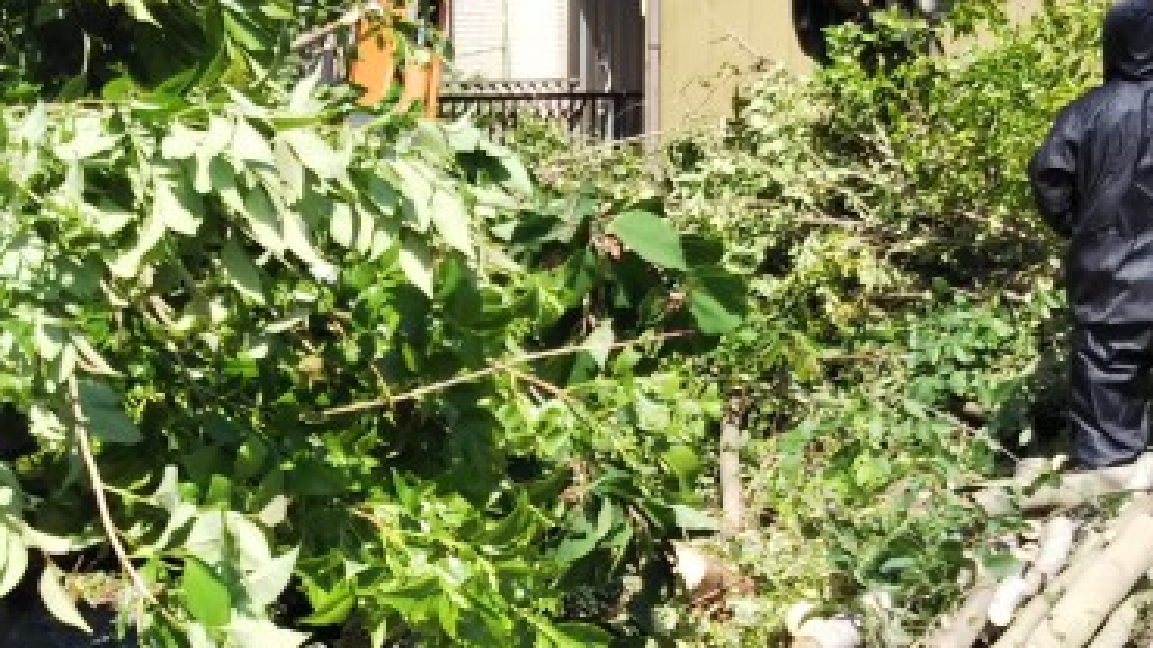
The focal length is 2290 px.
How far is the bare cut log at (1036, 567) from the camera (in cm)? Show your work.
Opposite edges: (1075, 519), (991, 625)
Actual size ≈ 36.1 cm
Size in pixels = √((1075 - 991)² + (625 - 519)²) = 135 px
Distance = focal length · actual size / size in pixels = 2290 · 36.1 / 135 = 612.4 cm
